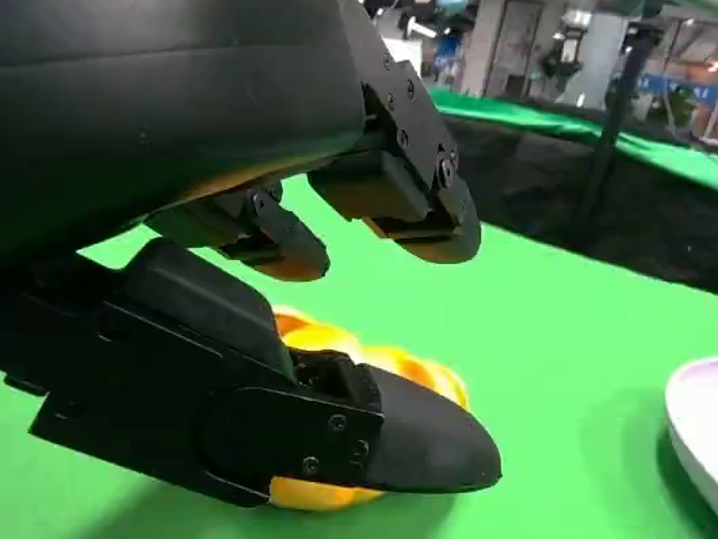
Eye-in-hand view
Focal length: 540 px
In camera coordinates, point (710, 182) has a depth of 30.3 inches.
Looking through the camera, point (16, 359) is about 3.1 inches away.
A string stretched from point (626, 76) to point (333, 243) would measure 23.8 inches.
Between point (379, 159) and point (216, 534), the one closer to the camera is point (379, 159).
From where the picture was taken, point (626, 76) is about 31.2 inches away.
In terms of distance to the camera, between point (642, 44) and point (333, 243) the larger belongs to point (642, 44).
